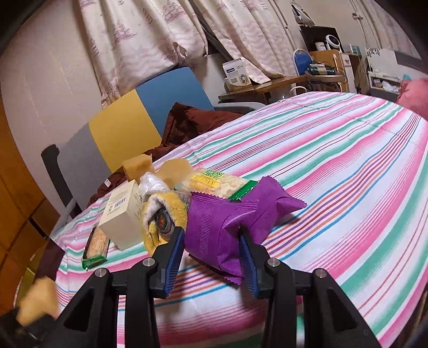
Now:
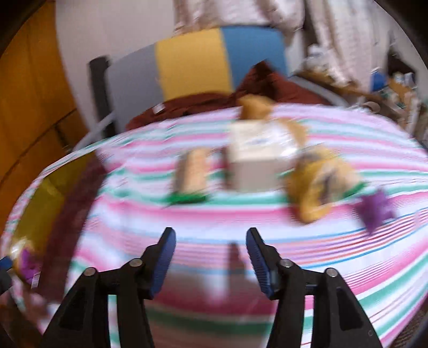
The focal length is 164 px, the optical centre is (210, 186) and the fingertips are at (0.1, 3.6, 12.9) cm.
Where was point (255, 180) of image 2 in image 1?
[125, 236]
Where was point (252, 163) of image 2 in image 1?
[112, 224]
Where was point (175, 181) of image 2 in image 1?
[85, 252]
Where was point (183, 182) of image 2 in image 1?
[87, 252]
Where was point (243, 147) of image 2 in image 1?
[108, 212]
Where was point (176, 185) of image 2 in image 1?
[84, 255]
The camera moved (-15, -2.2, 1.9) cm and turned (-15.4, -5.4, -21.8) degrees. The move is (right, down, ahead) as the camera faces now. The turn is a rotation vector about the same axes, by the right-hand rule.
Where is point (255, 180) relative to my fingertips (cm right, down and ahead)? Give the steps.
In image 1: (125, 236)
Lens distortion: too large to triangulate
Depth by eye ≈ 18.1 cm
Right of the camera = (x - centre x) * depth / focal length = (255 - 210) * 18.1 / 164 = 5.0 cm
Down from the camera = (y - centre y) * depth / focal length = (180 - 186) * 18.1 / 164 = -0.7 cm
Offset = (right, down, depth) - fingertips = (5.0, -0.7, 18.1) - (0.1, 3.6, 12.9) = (4.9, -4.3, 5.2) cm
If I closed now, would that point be between the fingertips? no
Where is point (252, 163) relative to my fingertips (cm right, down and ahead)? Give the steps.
In image 1: (112, 224)
Lens distortion: too large to triangulate
Depth by eye ≈ 16.6 cm
Right of the camera ≈ 4.4 cm
Down from the camera ≈ -2.4 cm
Offset = (right, down, depth) - fingertips = (4.4, -2.4, 16.6) - (0.1, 3.6, 12.9) = (4.3, -6.0, 3.7) cm
If I closed now, would that point be between the fingertips? no
